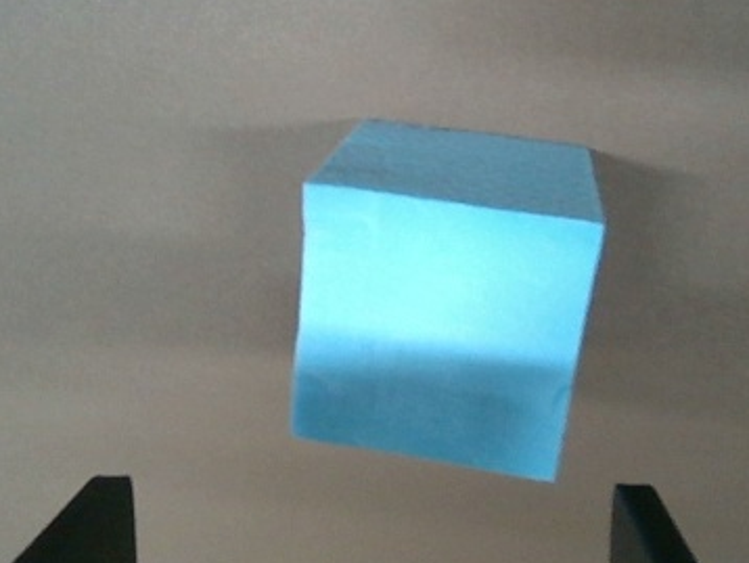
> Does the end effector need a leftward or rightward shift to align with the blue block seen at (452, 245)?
Right.
